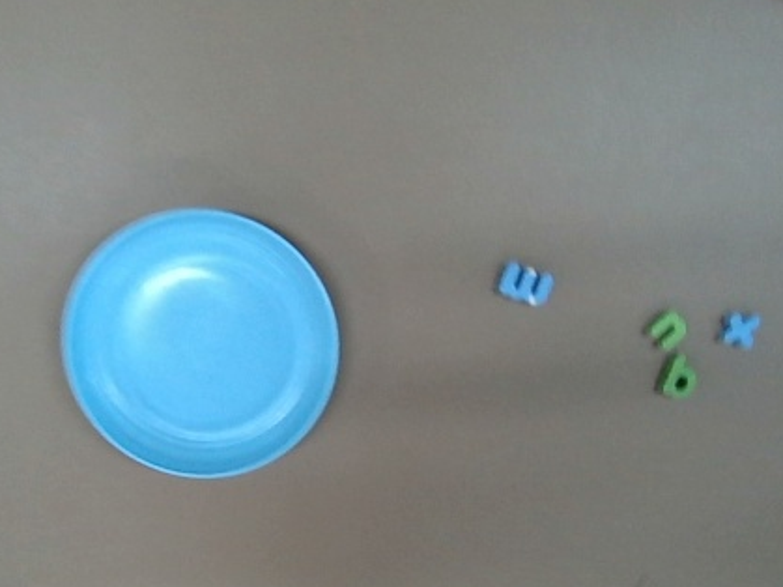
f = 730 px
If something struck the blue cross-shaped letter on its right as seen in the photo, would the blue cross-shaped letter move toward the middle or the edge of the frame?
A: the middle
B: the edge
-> A
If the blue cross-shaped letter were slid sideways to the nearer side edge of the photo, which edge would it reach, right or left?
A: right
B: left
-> A
